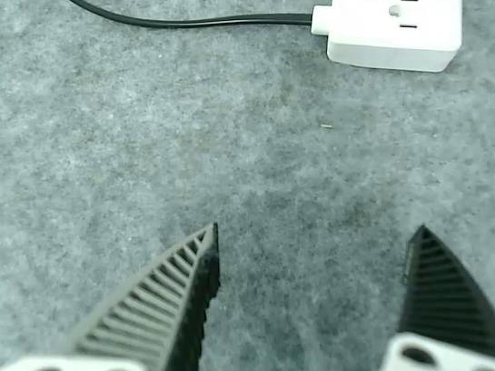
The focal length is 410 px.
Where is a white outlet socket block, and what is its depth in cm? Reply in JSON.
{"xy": [393, 25], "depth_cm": 15.6}
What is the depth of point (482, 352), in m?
0.07
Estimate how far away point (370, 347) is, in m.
0.14
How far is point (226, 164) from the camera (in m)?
0.16
